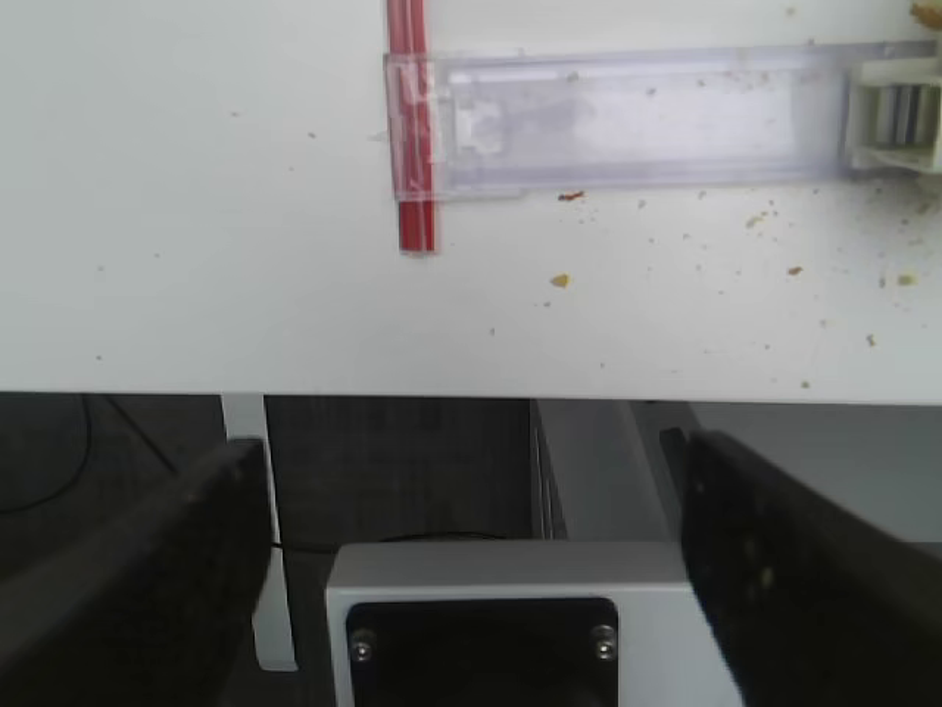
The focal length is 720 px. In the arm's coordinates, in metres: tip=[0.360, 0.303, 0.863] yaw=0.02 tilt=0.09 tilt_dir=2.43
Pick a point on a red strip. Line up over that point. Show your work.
Red strip: pixel (423, 229)
Where the gripper would land: (495, 306)
Error right in the picture ≈ -0.022 m
Error up in the picture ≈ 0.024 m
Picture right, in the arm's axes = (cos(yaw), sin(yaw)) = (cos(0.02), sin(0.02)) = (1.000, 0.020)
Picture up, in the arm's axes = (-sin(yaw), cos(yaw)) = (-0.020, 1.000)
Move = error right × picture right + error up × picture up = -0.022 × (1.000, 0.020) + 0.024 × (-0.020, 1.000) = (-0.022, 0.024) m
Goal = tip + move = (0.360, 0.303) + (-0.022, 0.024) = (0.338, 0.327) m
Length of the move = √((-0.022)² + 0.024²) = 0.033 m
Lined up to begin with (within 0.02 m)? 0.033 ≥ 0.02, so no
